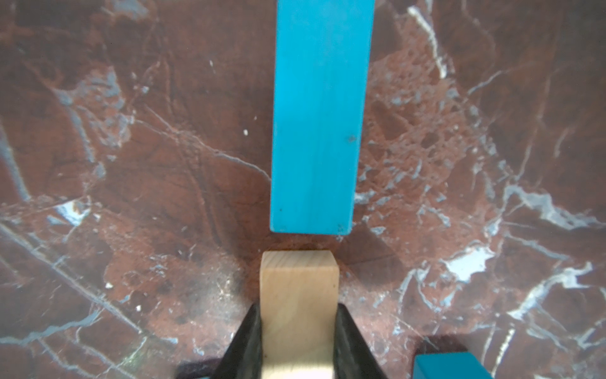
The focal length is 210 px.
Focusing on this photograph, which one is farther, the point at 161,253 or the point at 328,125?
the point at 161,253

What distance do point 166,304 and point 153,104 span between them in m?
0.080

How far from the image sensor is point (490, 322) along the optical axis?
0.105 meters

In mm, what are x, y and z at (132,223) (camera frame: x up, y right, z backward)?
(-13, -69, -89)

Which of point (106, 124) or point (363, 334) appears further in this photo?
point (363, 334)

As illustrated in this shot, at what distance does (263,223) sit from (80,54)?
0.088 meters

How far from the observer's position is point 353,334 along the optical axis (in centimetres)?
7.3

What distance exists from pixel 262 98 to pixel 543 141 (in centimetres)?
11.7

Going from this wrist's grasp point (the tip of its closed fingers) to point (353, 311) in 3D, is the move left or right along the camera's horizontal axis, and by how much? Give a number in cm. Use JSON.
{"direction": "right", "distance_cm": 2.6}

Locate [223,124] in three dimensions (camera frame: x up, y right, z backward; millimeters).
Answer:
(24, -29, -83)

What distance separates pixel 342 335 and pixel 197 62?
10.6 centimetres

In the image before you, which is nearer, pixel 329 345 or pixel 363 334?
pixel 329 345

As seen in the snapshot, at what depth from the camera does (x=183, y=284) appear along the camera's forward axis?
9.5 centimetres

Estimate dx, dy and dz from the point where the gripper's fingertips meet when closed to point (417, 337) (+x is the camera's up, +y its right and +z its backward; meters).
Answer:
(-0.017, 0.059, -0.009)

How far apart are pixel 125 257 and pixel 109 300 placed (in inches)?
0.86

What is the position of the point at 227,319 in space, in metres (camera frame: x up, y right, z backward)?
(-0.057, -0.032, -0.099)

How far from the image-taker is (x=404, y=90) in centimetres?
8.3

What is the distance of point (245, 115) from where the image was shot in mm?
83

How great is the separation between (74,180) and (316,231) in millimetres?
98

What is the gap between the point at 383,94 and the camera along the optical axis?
83 millimetres

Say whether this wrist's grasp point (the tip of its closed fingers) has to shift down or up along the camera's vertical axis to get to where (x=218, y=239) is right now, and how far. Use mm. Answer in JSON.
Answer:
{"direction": "up", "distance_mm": 31}

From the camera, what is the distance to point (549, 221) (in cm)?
9.6

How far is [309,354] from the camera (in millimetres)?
82

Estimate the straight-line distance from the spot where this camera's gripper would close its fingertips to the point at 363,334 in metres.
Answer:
0.036

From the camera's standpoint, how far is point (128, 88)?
7.9 centimetres
